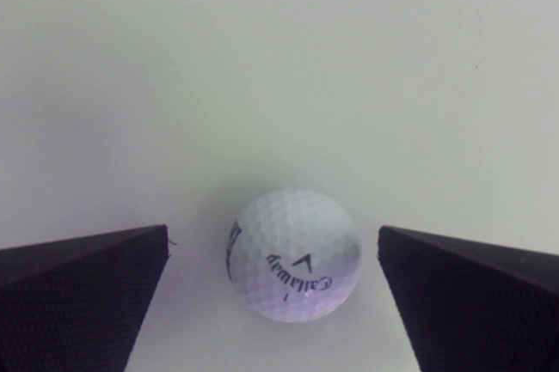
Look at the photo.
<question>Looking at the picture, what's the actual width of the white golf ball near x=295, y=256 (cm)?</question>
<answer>about 3.8 cm</answer>
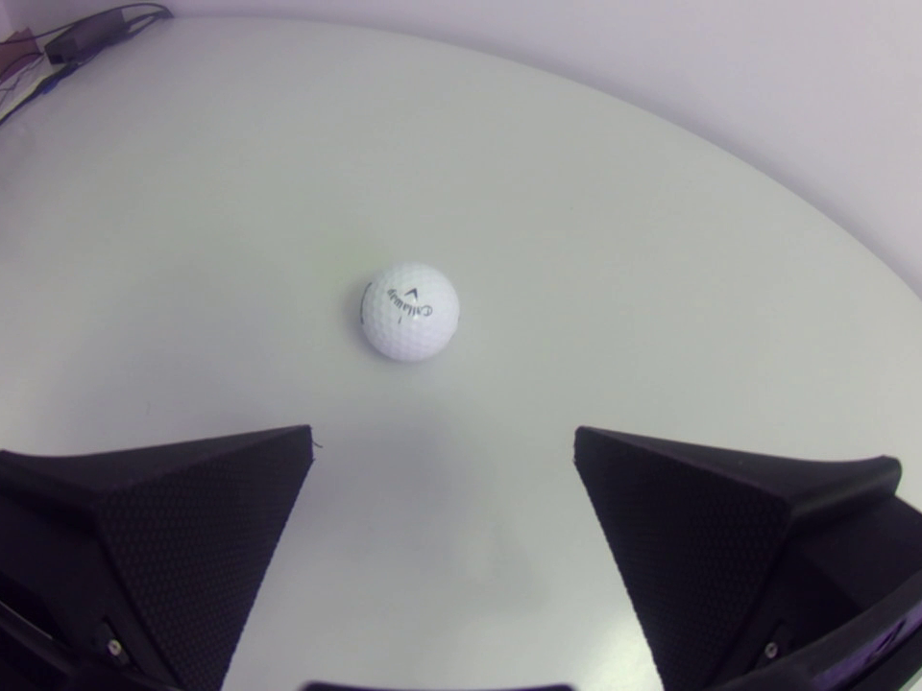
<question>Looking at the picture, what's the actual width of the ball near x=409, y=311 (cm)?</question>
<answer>about 4.1 cm</answer>
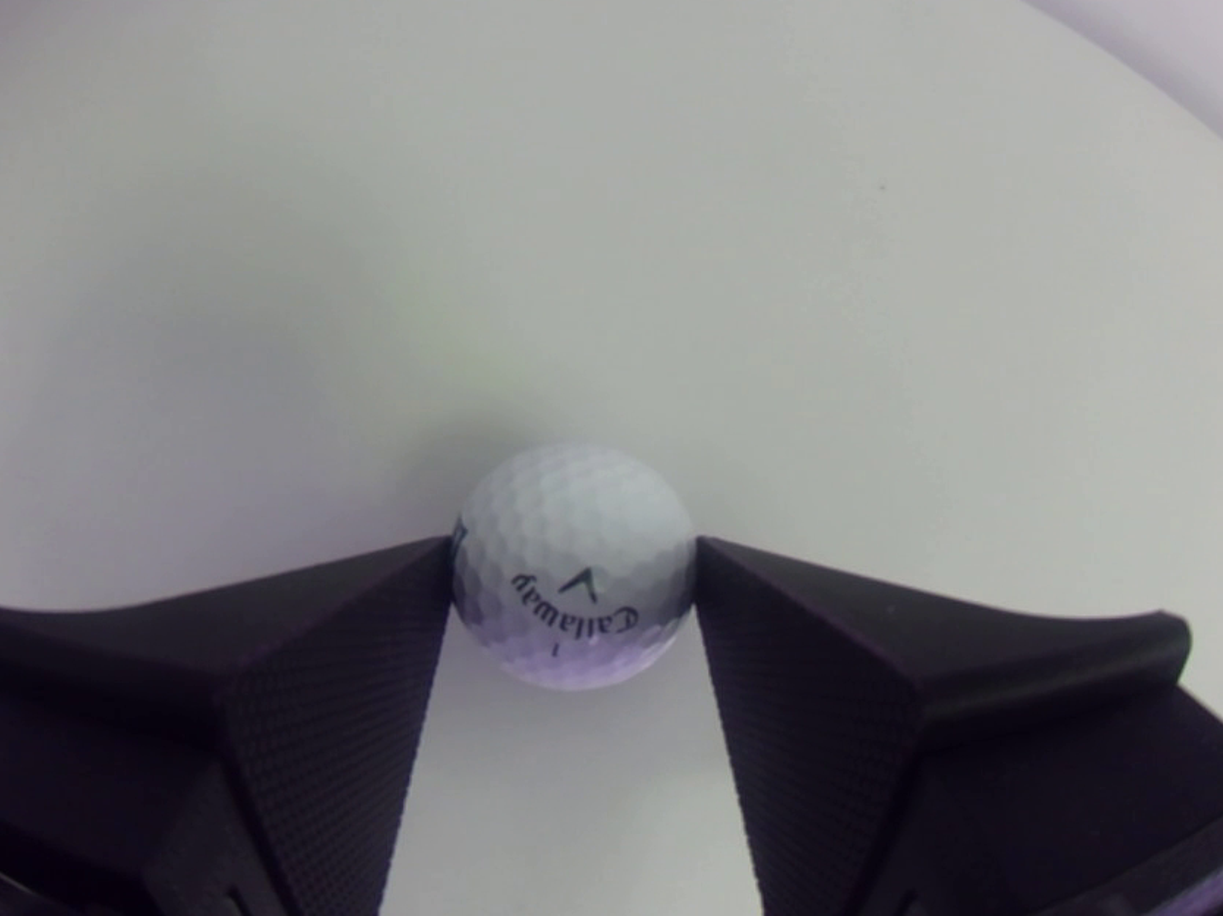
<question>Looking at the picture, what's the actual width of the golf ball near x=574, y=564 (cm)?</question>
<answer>about 4.8 cm</answer>
